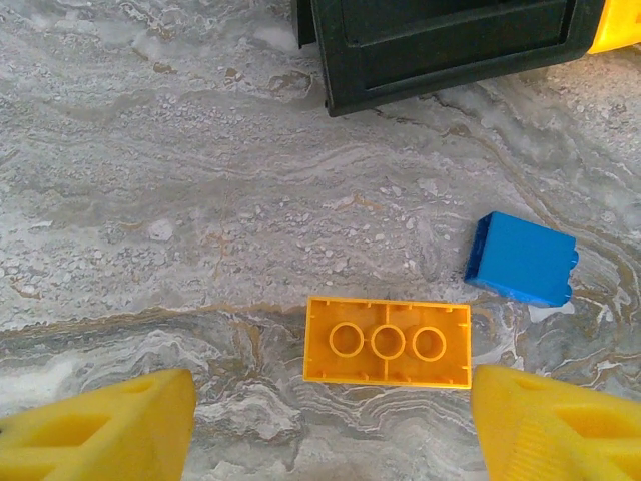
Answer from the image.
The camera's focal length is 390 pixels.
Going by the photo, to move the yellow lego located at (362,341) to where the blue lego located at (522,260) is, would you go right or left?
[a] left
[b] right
[b] right

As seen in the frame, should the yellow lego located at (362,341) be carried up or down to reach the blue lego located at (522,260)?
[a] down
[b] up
[b] up

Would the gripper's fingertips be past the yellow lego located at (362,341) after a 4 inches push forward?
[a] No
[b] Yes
[b] Yes

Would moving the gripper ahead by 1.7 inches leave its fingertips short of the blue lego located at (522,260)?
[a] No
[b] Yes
[b] Yes

